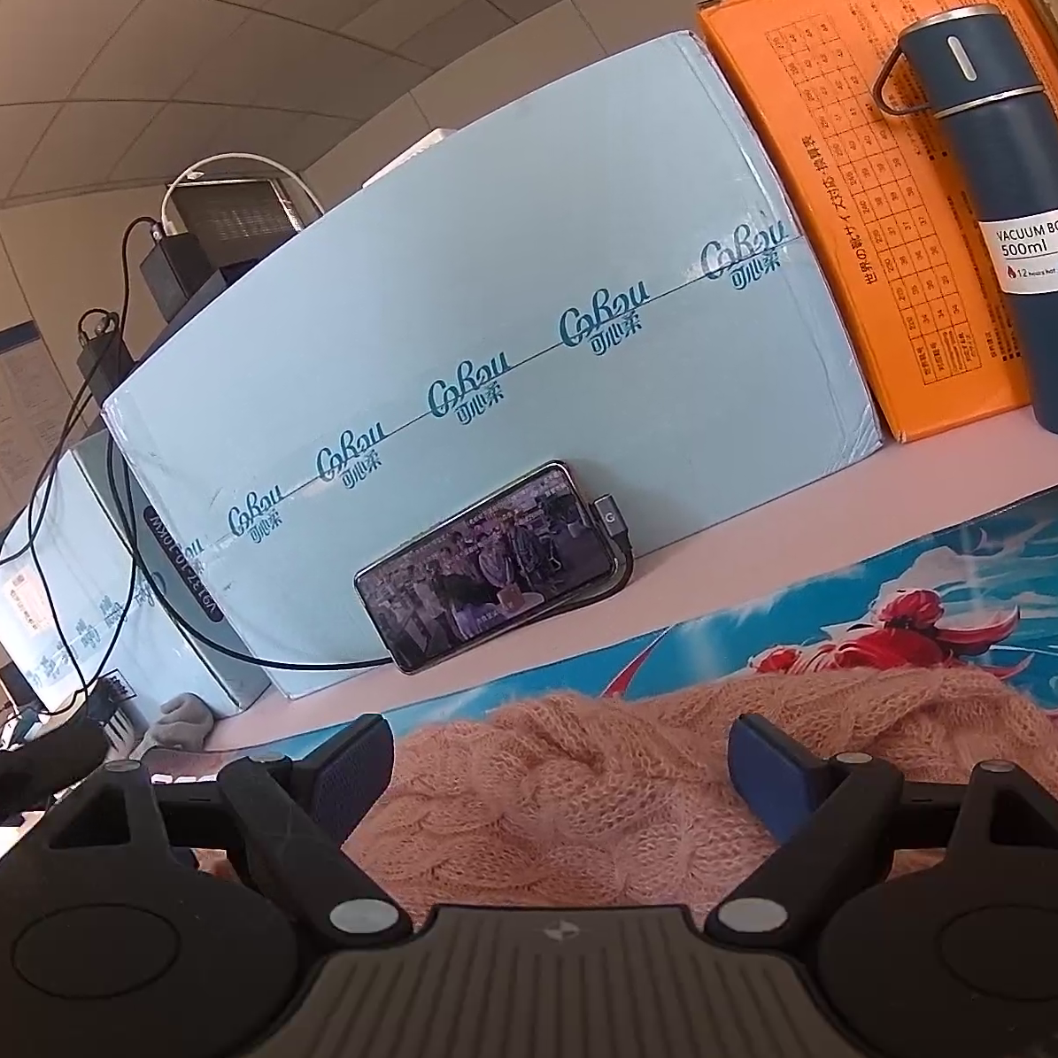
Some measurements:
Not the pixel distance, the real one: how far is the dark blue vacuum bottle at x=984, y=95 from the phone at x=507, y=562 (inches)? ~14.4 inches
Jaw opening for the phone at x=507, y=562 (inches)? ~3.0 inches
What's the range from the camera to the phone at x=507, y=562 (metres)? ~0.392 metres
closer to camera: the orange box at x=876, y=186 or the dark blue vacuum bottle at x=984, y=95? The dark blue vacuum bottle
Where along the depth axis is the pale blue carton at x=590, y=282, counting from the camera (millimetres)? ~337 millimetres
